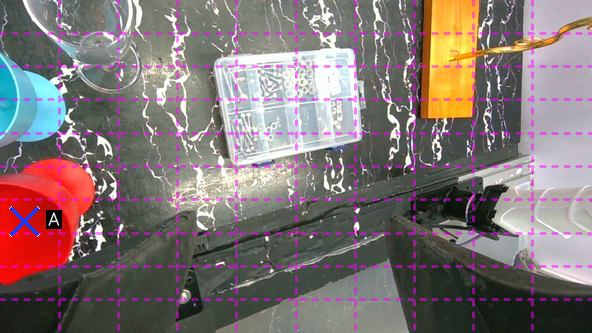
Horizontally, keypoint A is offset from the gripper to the left.
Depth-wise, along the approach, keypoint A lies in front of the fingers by 5.5 cm.
